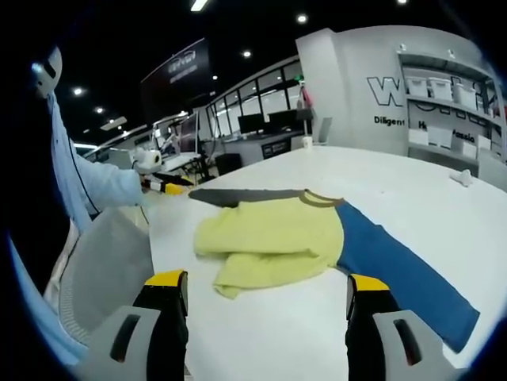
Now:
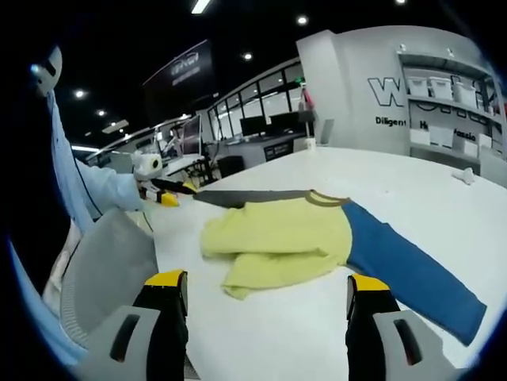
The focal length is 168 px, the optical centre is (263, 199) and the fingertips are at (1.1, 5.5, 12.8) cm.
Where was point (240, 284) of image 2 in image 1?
[231, 284]
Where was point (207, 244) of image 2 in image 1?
[200, 243]
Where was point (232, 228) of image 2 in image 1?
[226, 228]
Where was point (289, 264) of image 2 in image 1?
[279, 265]
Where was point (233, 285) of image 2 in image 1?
[224, 284]
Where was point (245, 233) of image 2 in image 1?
[239, 233]
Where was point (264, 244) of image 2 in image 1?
[257, 243]
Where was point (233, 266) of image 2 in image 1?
[224, 265]
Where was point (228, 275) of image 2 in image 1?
[219, 273]
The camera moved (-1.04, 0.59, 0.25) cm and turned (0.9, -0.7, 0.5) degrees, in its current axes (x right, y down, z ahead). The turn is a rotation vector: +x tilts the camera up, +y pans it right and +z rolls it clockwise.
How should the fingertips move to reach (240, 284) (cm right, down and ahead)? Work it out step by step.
Same point in image 1: (231, 284)
Lens distortion: small
With the camera's turn undone = (231, 284) rotated by (-0.9, 0.7, -0.5) degrees = (234, 287)
Shift in x = 234 - 240 = -6 px, too small to triangulate
Depth by eye ≈ 23.6 cm
Right of the camera ≈ -3.6 cm
Down from the camera ≈ 13.3 cm
From the fingertips = (right, down, depth) - fingertips = (-3.6, 13.3, 23.6) - (1.1, 5.5, 12.8) = (-4.7, 7.8, 10.8) cm
Between the fingers? no
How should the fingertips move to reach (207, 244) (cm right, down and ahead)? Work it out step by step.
Same point in image 1: (200, 243)
Lens distortion: small
With the camera's turn undone = (200, 243) rotated by (-0.9, 0.7, -0.5) degrees = (202, 246)
Shift in x = 202 - 207 = -5 px, too small to triangulate
Depth by eye ≈ 31.3 cm
Right of the camera ≈ -11.3 cm
Down from the camera ≈ 9.1 cm
From the fingertips = (right, down, depth) - fingertips = (-11.3, 9.1, 31.3) - (1.1, 5.5, 12.8) = (-12.4, 3.6, 18.5) cm
Between the fingers? no
